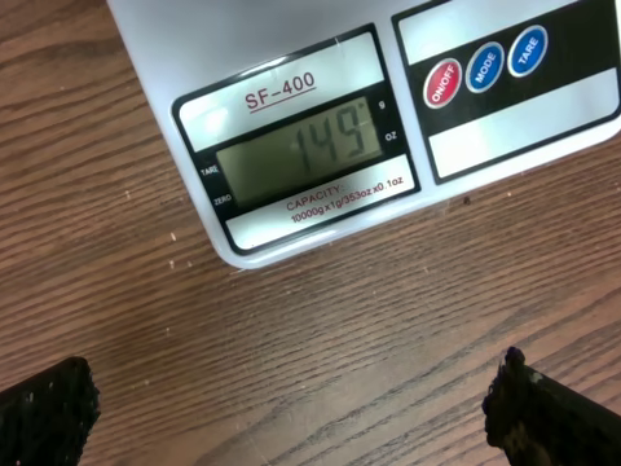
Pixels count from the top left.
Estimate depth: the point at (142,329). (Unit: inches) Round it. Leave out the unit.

7

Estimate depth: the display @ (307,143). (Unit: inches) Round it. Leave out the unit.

5

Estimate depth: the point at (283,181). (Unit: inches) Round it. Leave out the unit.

6

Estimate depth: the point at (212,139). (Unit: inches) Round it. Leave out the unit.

5

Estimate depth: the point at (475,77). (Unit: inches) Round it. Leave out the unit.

5

